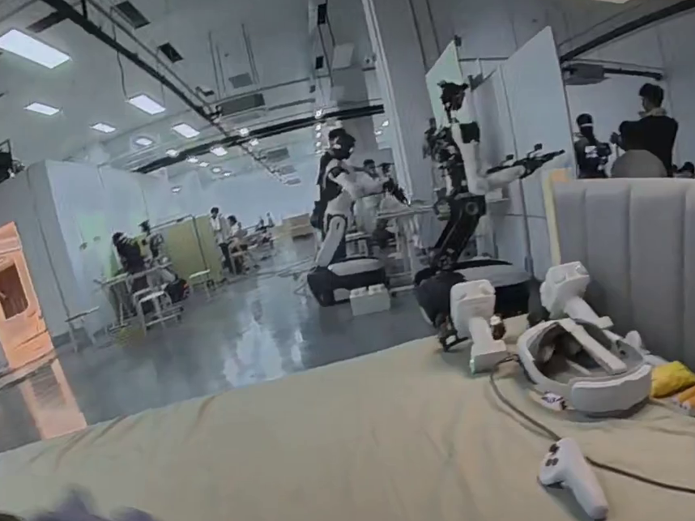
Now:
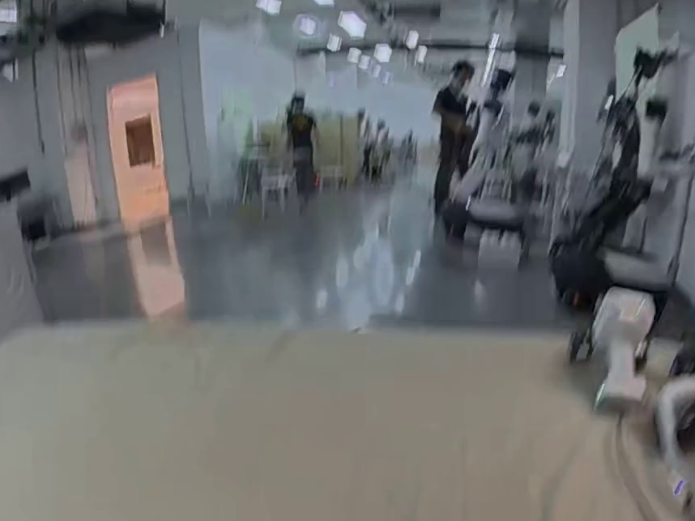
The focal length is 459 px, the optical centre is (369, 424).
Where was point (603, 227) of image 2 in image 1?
[454, 250]
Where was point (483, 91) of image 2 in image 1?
[320, 161]
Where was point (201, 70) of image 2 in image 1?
[55, 205]
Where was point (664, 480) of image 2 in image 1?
[539, 398]
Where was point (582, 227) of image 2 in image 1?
[435, 255]
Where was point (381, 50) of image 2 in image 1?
[217, 148]
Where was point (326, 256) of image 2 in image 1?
[212, 355]
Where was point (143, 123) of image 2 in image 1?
[9, 271]
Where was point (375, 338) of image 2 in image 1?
[278, 384]
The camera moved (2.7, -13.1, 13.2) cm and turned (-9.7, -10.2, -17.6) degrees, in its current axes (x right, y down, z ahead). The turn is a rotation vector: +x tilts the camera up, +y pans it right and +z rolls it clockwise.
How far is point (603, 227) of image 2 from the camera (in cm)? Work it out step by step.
Same point in image 1: (454, 250)
Lens distortion: too large to triangulate
Depth by eye ~ 219.0 cm
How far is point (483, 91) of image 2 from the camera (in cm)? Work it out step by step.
Same point in image 1: (320, 161)
Lens distortion: too large to triangulate
Depth by eye ~ 309.9 cm
